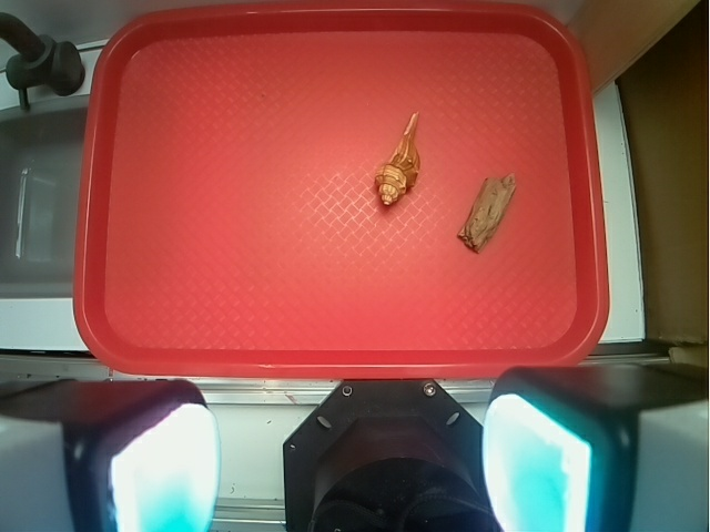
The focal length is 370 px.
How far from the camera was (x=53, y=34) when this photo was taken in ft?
1.03

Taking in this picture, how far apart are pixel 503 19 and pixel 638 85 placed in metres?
0.13

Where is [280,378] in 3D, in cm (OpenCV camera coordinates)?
(-4.3, 8.1, 27.6)

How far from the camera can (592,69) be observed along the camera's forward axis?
0.971ft

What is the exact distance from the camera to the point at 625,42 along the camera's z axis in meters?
0.26

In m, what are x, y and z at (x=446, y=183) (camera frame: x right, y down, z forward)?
(0.089, -0.072, 0.297)

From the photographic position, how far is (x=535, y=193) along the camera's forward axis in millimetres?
297

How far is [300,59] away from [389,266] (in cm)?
19.3

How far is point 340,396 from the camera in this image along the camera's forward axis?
0.27m

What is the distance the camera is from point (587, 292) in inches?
11.06

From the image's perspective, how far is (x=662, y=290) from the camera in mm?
278

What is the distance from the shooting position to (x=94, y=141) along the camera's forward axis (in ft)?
0.95

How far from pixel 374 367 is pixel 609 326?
20.1cm

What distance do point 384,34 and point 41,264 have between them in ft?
1.18

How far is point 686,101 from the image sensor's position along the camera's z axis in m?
0.24

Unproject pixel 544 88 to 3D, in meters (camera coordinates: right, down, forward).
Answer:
(0.181, -0.160, 0.305)

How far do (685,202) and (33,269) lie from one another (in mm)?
535

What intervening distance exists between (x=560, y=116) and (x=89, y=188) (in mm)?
401
